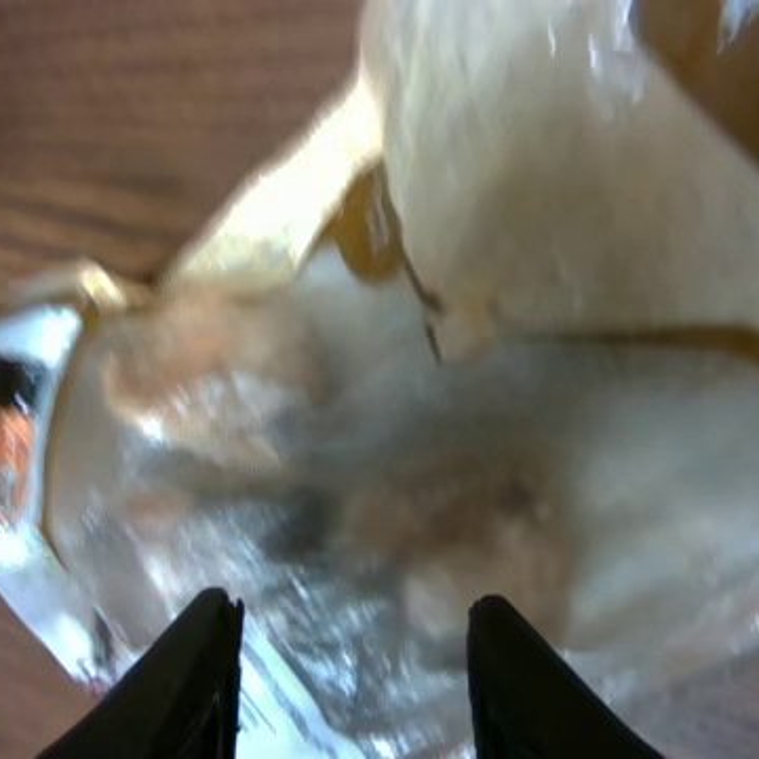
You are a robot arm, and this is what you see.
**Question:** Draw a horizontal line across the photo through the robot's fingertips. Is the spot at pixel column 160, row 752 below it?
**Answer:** Yes.

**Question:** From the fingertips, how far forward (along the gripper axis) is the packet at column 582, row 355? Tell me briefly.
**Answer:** It's 0.040 m.

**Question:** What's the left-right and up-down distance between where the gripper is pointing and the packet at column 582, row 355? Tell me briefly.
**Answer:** That's 0.037 m right and 0.024 m up.

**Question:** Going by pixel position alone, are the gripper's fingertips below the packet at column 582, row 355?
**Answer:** Yes.

